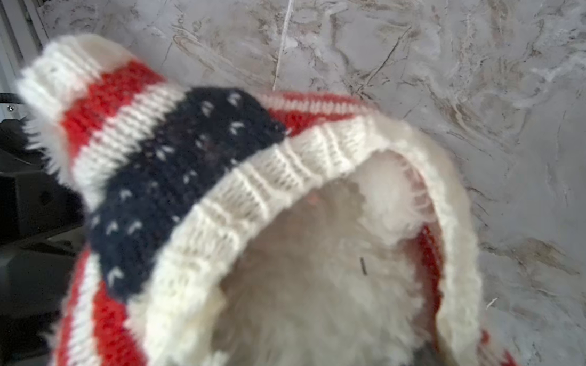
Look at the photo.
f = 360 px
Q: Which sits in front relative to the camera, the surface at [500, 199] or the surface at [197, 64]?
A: The surface at [500, 199]
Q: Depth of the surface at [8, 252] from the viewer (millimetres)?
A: Approx. 130 millimeters
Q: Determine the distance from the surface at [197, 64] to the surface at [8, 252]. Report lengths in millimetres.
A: Approx. 375 millimeters
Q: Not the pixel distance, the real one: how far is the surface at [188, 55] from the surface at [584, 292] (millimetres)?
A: Approx. 514 millimeters
